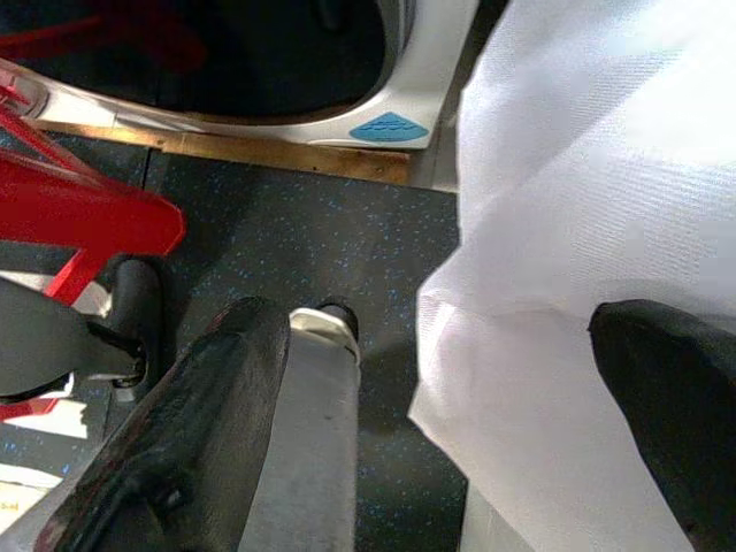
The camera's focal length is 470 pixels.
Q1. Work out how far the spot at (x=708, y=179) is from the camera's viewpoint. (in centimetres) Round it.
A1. 8 cm

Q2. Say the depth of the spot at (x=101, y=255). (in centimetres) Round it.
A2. 52 cm

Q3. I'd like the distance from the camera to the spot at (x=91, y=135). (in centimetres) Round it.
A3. 72 cm

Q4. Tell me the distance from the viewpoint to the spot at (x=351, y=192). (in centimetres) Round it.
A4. 63 cm

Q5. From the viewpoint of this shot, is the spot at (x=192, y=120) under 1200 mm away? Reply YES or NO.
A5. YES

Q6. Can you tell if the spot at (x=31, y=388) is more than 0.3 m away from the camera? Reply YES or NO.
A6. YES

